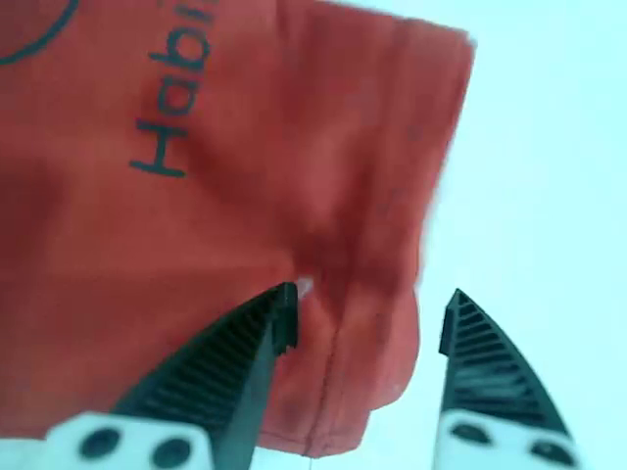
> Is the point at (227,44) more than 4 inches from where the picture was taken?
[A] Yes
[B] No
[A]
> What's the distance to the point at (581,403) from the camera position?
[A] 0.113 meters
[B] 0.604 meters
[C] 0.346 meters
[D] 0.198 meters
[D]
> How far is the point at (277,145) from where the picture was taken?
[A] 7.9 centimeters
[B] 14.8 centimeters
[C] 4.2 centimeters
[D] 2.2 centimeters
[B]
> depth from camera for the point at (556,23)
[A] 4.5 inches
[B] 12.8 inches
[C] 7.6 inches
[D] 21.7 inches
[C]
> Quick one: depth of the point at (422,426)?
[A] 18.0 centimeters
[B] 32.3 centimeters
[A]
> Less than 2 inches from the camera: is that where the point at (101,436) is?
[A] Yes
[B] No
[B]
